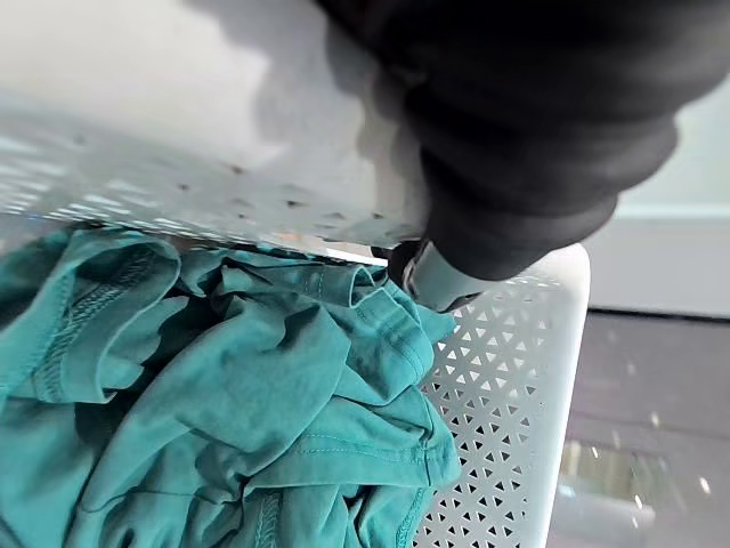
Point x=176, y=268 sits 13.6 cm from the camera.
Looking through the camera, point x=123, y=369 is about 12.9 cm away.
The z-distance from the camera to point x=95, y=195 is 7.9 cm.
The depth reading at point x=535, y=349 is 19.8 cm.
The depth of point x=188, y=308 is 15.3 cm.
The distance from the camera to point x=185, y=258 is 14.8 cm.
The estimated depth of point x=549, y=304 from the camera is 19.3 cm.
